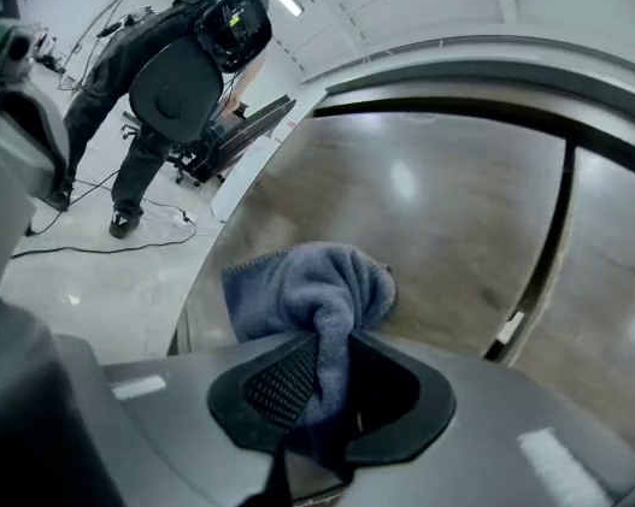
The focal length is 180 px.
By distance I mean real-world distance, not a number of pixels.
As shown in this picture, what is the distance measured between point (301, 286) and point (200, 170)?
2.582 metres

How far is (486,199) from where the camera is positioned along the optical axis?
0.074 meters

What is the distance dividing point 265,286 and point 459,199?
0.454 feet

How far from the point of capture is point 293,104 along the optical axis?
197.9 cm

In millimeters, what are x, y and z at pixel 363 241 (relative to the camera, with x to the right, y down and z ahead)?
(32, -8, 122)

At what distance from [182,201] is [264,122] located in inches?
59.97

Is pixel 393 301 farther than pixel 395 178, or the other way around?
pixel 395 178

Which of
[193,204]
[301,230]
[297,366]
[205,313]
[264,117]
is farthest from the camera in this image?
[264,117]

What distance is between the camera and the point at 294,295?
106 millimetres

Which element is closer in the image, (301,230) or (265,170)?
(301,230)

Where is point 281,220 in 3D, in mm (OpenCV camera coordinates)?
(-41, -36, 201)

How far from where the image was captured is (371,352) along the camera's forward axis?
0.078m

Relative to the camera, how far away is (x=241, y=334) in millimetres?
130

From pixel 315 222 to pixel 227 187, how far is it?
1.598 m

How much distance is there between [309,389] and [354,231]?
107mm

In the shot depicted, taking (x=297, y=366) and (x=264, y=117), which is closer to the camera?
(x=297, y=366)

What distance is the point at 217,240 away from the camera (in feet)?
1.083

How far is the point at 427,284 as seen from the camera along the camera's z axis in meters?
0.086

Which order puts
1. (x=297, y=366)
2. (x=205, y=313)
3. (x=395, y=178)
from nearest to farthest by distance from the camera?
(x=297, y=366) < (x=395, y=178) < (x=205, y=313)

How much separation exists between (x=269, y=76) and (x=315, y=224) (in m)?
3.935

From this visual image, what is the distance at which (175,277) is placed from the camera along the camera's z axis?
640 mm

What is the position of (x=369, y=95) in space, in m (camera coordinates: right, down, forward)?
(0.065, -0.213, 0.185)

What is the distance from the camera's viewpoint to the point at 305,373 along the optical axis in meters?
0.088
